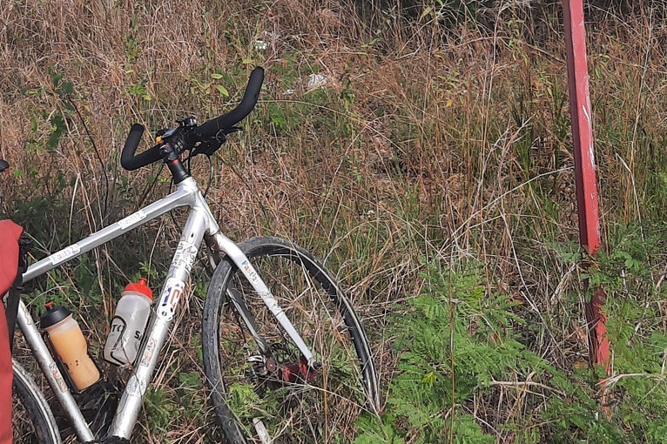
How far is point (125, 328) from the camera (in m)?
2.75
